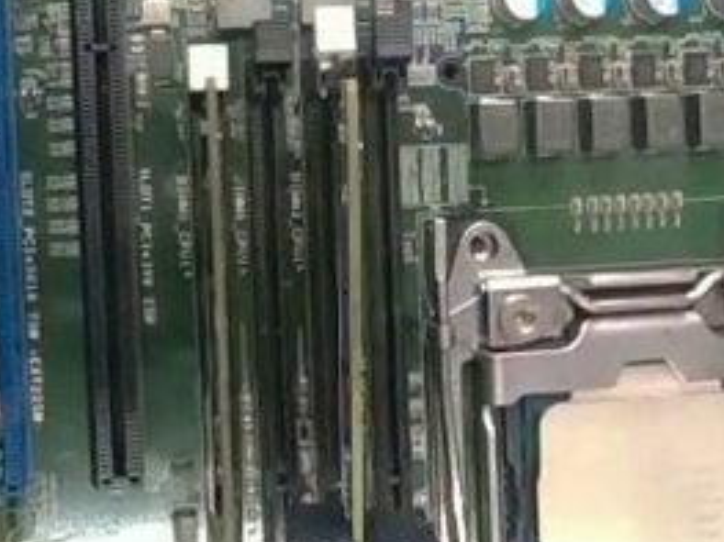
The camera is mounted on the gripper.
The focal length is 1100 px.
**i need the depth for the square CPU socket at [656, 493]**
20.8 cm from the camera.

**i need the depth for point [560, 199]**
20.4 cm from the camera.

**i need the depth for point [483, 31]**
19.8 cm from the camera.

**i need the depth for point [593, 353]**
20.3 cm from the camera.

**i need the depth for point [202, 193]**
19.2 cm from the camera.

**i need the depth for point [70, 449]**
19.6 cm from the camera.

